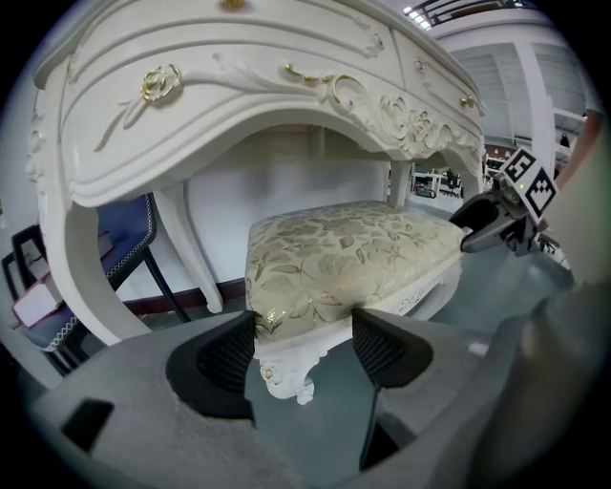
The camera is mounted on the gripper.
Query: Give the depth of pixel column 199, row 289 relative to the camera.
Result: Around 53.2 centimetres.
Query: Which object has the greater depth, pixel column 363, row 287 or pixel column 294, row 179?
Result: Pixel column 294, row 179.
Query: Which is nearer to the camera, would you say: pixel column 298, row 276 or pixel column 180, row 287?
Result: Pixel column 298, row 276.
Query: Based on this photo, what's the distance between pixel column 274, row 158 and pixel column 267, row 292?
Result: Around 47.7 centimetres.
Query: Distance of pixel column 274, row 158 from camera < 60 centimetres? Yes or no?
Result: Yes.
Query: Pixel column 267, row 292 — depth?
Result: Around 9.3 centimetres.
